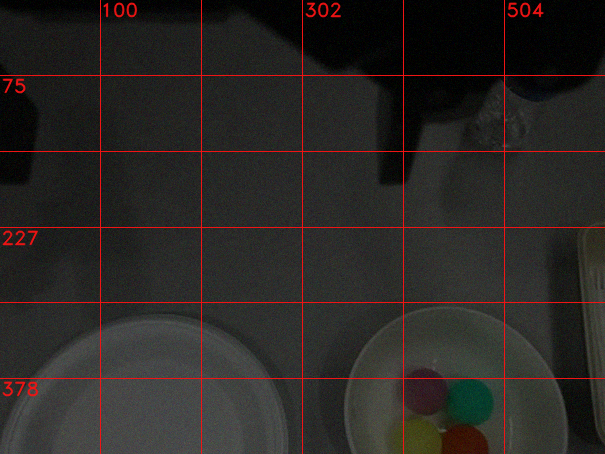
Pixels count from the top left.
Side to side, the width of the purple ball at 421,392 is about 39 mm.
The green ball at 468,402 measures 39 mm across.
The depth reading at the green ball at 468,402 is 529 mm.
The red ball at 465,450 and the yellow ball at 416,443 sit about 41 mm from each other.
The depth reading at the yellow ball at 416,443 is 512 mm.
